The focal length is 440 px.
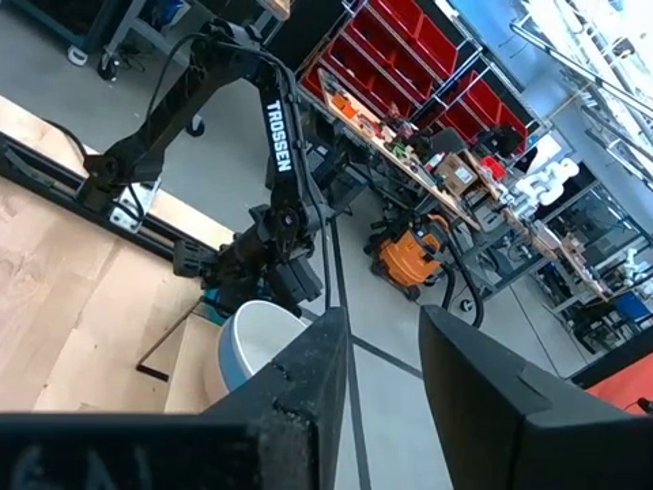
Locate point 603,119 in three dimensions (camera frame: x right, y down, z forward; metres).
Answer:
(3.465, -1.574, 5.385)

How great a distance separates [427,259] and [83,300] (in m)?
2.97

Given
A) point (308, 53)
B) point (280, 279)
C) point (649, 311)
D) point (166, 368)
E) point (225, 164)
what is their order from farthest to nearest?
point (649, 311), point (308, 53), point (225, 164), point (166, 368), point (280, 279)

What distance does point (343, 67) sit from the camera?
13.596 feet

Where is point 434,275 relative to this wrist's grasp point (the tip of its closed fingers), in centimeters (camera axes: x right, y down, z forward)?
(92.0, 24.5, 366.0)

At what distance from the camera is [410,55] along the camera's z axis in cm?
419.2

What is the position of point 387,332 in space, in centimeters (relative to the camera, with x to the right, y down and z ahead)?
(41.7, 60.2, 300.6)

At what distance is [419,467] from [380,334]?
87.6 cm

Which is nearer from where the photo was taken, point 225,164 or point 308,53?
point 225,164

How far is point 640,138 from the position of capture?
206.10 inches

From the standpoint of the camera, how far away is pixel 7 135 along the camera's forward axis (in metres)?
0.73

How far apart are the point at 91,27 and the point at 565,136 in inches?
210.73

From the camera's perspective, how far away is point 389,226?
140.09 inches

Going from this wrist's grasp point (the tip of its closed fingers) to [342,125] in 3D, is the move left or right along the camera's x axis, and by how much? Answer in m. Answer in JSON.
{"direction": "right", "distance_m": 0.100}

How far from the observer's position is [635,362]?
4.26m

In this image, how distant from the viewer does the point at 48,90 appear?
229.3cm

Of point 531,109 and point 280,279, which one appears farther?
point 531,109

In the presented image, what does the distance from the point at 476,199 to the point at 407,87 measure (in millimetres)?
1353

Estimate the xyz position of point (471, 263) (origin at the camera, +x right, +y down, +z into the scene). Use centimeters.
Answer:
(132.6, 16.8, 398.5)

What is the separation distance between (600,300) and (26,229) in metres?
6.38

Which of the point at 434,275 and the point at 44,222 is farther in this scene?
the point at 434,275

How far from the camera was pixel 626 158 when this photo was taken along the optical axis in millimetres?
5372

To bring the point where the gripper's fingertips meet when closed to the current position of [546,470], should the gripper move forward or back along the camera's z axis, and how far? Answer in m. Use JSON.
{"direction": "back", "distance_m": 0.057}

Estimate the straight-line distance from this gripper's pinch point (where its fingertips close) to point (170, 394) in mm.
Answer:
445

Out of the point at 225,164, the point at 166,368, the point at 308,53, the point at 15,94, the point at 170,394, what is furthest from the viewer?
the point at 308,53

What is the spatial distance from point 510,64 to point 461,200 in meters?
2.49

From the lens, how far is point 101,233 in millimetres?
761
